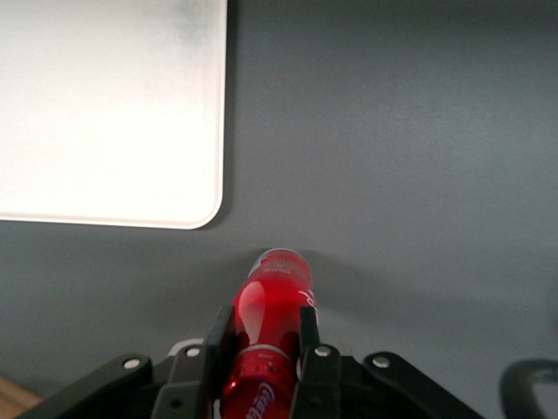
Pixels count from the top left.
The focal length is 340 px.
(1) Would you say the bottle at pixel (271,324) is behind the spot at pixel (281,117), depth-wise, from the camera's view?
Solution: no
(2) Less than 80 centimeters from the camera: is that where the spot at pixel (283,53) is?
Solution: yes
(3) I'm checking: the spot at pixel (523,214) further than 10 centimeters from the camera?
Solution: yes
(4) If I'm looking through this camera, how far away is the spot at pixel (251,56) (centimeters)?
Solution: 31.3
